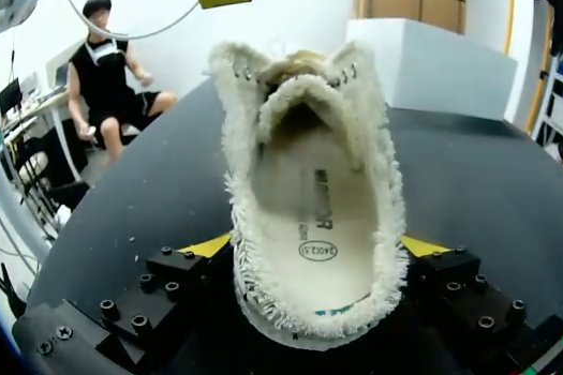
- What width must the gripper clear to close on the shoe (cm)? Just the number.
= 7.2
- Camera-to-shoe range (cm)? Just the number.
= 11.7
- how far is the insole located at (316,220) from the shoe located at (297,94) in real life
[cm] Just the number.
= 6.6
